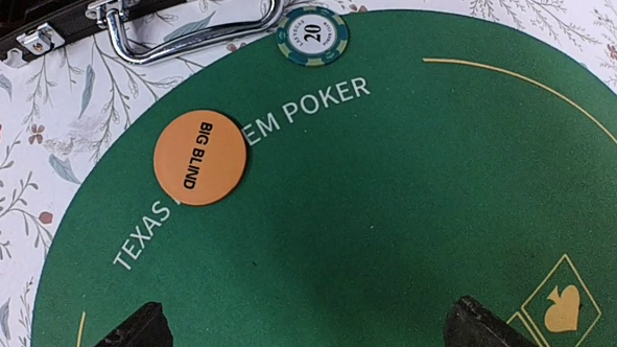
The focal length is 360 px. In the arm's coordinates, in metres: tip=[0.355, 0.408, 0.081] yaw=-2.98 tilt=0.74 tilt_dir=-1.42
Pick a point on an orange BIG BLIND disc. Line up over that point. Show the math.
Orange BIG BLIND disc: pixel (200, 157)
Where the gripper would land: (307, 294)
Gap right in the image ≈ -0.051 m
Gap up in the image ≈ 0.066 m
Image right, in the arm's axes = (cos(yaw), sin(yaw)) = (cos(-2.98), sin(-2.98)) = (-0.987, -0.161)
Image up, in the arm's axes = (-sin(yaw), cos(yaw)) = (0.161, -0.987)
Move = gap right × image right + gap up × image up = -0.051 × (-0.987, -0.161) + 0.066 × (0.161, -0.987) = (0.061, -0.057) m
New position = tip + move = (0.355, 0.408) + (0.061, -0.057) = (0.416, 0.351) m
Length of the move = √(0.061² + (-0.057)²) = 0.083 m
Lined up to begin with (within 0.02 m)? 0.083 ≥ 0.02, so no
